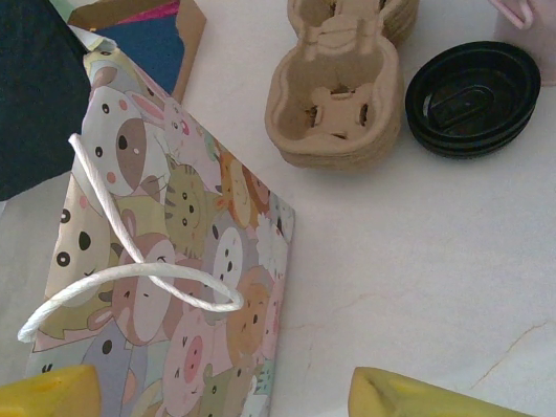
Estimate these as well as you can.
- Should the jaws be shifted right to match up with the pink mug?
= yes
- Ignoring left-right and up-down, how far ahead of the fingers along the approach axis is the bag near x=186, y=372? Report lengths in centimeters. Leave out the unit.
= 11
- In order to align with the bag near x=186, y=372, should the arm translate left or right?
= left
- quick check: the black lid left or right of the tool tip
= right
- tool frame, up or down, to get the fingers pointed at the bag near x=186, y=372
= down
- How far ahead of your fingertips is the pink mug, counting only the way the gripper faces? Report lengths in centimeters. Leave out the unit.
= 25
